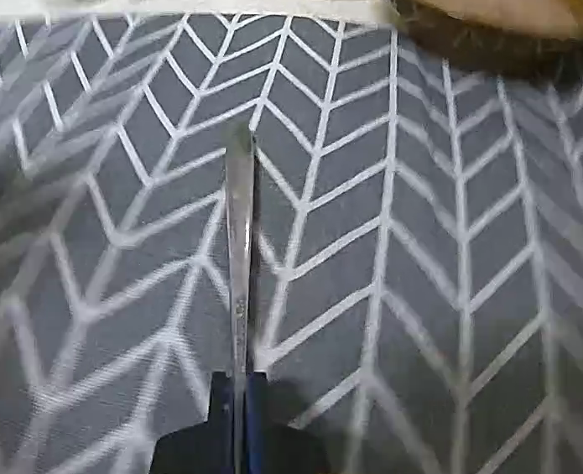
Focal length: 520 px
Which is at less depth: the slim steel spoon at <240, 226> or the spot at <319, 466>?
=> spot at <319, 466>
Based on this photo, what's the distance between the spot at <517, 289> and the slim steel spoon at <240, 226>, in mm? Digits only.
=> 93
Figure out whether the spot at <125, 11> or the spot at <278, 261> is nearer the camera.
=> spot at <278, 261>
